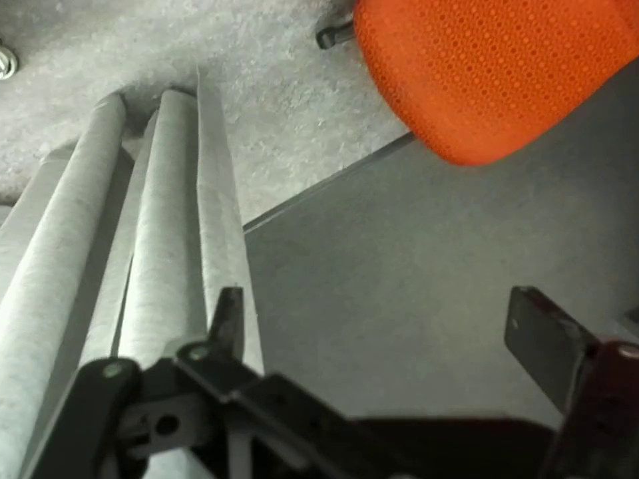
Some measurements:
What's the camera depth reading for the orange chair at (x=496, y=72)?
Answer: 0.972 m
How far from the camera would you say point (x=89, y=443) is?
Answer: 0.083 m
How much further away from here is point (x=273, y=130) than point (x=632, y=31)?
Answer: 0.472 m
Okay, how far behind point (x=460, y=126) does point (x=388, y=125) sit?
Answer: 0.526 m
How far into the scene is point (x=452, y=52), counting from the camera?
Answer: 0.933 m
